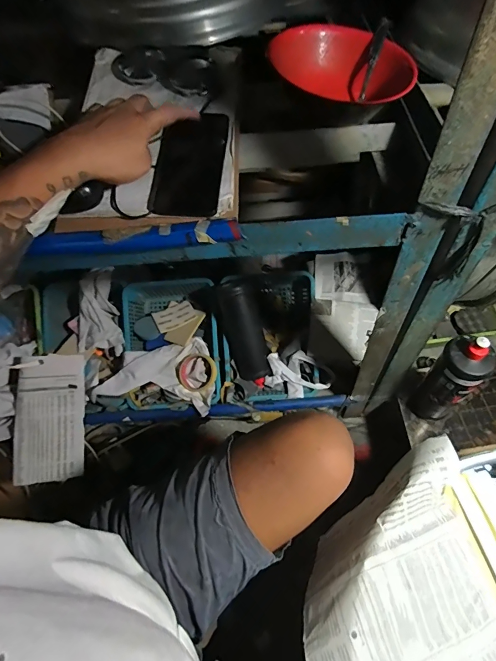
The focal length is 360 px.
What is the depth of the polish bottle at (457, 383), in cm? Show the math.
Opposite edges: (411, 412), (490, 341)
Actual size ≈ 19.9 cm
Apparent size = √((490 - 411)² + (412 - 341)²) = 106 px
Depth = focal length · actual size / apparent size = 360 · 19.9 / 106 = 67.6 cm
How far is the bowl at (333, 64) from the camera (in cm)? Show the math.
Opposite edges: (267, 52), (417, 76)
Actual size ≈ 21.5 cm
Apparent size = √((417 - 267)² + (76 - 52)²) = 152 px
Depth = focal length · actual size / apparent size = 360 · 21.5 / 152 = 50.9 cm
